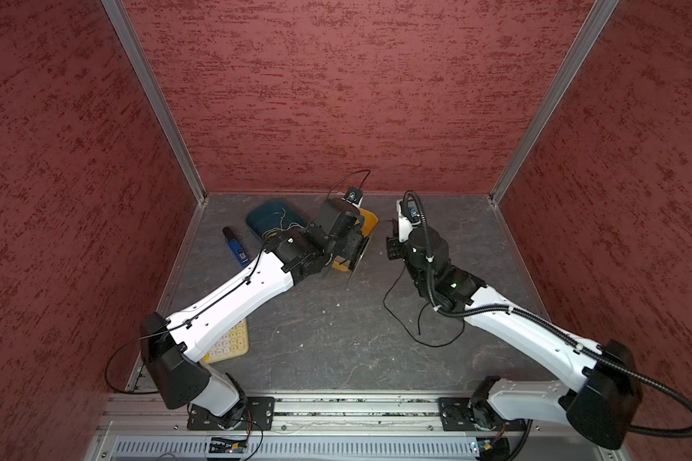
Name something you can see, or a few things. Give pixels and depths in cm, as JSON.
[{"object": "teal plastic bin", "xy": [268, 217], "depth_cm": 114.9}]
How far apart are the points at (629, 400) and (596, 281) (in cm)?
45.4
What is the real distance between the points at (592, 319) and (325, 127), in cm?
93.7
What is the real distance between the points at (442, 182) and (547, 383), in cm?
80.7
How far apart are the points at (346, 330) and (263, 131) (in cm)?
69.4
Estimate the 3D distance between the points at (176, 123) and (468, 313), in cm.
103.6
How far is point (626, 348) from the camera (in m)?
0.426
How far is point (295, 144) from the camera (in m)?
1.085
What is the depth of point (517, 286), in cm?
99.7
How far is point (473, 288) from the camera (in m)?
0.550
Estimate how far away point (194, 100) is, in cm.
96.6
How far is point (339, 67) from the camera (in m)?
0.872
